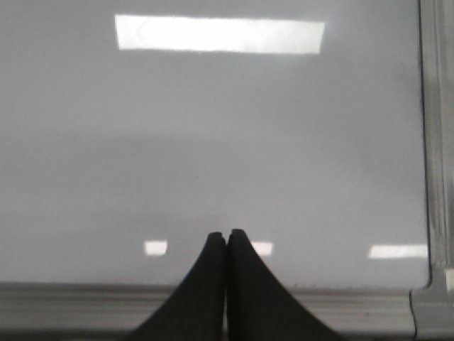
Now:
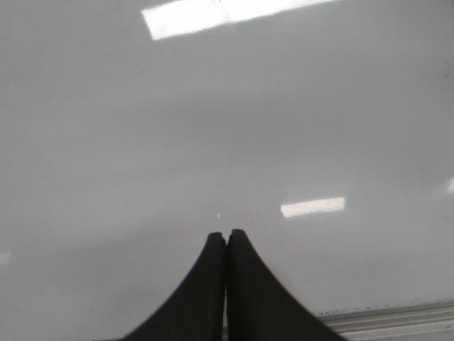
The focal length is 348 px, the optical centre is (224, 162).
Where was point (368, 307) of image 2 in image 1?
[296, 283]
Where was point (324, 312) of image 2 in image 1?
hidden
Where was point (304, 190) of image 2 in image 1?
[255, 155]
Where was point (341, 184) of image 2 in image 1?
[291, 156]
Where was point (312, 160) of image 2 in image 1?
[268, 127]
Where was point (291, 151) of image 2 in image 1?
[250, 114]
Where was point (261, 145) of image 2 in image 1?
[221, 101]
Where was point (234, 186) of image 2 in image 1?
[185, 136]
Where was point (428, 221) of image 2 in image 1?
[364, 206]
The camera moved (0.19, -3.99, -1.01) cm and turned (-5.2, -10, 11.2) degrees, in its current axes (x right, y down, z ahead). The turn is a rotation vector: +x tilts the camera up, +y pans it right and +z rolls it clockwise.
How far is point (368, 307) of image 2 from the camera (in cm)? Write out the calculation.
In image 1: (296, 283)
Lens distortion: small
Corrected for the turn = (296, 283) rotated by (5.2, 10, -11.2) degrees = (380, 232)
Parallax in y = 232 - 307 = -75 px
Pixels from centre = 232 - 162 = 70 px
Depth = (focal length * move down - pixels from centre * move ahead) / parallax = (348 * (-3.99) - 70 * (-1.01)) / (-75) = (-1388.52 - (-70.7)) / (-75) = -1317.82 / (-75) = 17.6 cm
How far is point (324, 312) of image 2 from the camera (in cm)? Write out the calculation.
In image 1: hidden, so can't triangulate
Depth by eye ~ 17.8 cm
